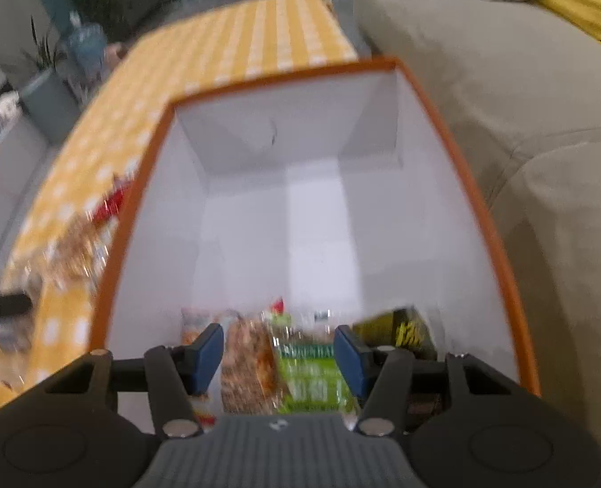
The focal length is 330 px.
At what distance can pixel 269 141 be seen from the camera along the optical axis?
0.319 m

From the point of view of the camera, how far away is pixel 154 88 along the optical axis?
21.99 inches

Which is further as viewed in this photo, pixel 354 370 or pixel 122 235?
pixel 122 235

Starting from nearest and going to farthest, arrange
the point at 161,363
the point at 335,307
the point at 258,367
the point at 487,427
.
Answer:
1. the point at 487,427
2. the point at 161,363
3. the point at 258,367
4. the point at 335,307

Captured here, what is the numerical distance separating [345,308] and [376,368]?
171 mm

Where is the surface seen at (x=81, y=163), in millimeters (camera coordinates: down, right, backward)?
(-139, -368, -465)

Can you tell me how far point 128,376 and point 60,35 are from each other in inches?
114.03

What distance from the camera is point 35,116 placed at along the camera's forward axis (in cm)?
127.1

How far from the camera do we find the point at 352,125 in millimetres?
304

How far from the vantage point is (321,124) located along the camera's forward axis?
30.4 cm

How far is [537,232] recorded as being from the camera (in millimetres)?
341

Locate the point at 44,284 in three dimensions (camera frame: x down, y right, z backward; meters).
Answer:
(0.050, -0.320, -0.328)

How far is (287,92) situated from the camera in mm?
275

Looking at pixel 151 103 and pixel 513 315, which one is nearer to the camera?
pixel 513 315

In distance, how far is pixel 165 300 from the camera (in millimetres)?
230

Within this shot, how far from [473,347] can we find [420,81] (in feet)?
2.056

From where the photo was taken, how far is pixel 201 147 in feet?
1.046

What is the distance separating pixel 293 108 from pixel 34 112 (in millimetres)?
1787

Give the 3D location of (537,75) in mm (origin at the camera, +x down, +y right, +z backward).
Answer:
(-284, 407, -406)

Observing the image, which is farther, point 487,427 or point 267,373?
point 267,373

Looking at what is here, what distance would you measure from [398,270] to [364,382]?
0.628ft

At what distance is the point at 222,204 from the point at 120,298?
17.7 cm

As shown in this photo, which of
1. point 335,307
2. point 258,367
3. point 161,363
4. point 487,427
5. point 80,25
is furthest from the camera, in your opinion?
point 80,25
